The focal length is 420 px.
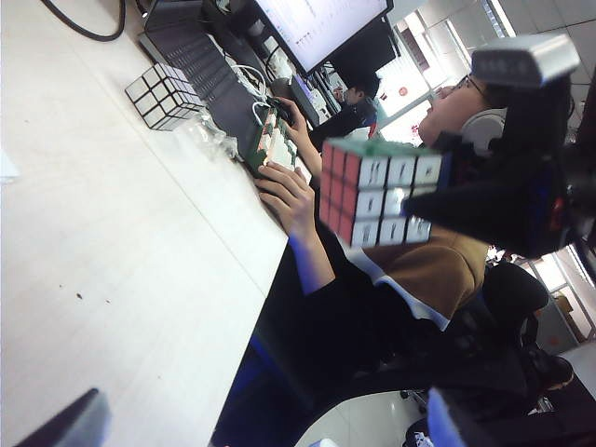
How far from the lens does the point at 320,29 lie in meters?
1.290

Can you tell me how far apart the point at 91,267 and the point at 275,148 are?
0.565 meters

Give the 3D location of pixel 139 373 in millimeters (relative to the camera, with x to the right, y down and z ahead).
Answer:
(-122, 109, 311)

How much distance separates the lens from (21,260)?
0.909 feet

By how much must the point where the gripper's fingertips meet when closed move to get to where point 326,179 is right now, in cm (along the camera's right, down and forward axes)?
(2.3, -6.9, 19.5)

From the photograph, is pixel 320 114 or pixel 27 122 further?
pixel 320 114

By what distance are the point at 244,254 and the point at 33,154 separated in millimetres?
281

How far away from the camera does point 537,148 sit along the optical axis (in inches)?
11.18

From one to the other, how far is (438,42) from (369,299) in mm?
5572

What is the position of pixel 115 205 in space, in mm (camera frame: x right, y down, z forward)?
(-174, -18, 388)

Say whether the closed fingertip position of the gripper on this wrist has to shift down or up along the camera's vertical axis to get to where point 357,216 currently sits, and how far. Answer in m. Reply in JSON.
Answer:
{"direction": "up", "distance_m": 0.043}

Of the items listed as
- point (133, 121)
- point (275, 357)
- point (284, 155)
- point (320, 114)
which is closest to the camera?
point (133, 121)

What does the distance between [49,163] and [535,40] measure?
36.3 cm

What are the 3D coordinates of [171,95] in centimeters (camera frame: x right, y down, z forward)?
(-16.1, -15.5, 51.0)

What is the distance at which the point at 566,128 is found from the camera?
0.902 ft

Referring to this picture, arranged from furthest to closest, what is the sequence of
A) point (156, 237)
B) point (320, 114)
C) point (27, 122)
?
point (320, 114)
point (156, 237)
point (27, 122)

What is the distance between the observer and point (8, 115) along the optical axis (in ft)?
1.097

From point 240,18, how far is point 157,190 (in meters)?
0.951

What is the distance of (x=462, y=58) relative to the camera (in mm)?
5413

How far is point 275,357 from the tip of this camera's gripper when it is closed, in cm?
64.2

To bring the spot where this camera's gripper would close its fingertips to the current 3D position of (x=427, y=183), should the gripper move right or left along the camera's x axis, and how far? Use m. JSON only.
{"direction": "right", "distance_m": 0.085}

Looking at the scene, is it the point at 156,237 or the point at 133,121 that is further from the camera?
the point at 133,121

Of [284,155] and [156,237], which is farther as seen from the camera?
[284,155]

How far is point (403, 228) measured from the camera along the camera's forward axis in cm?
27.0

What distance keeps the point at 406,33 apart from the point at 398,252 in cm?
554.1

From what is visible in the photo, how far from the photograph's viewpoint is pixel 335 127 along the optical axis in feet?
4.233

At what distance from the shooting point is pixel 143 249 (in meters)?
0.390
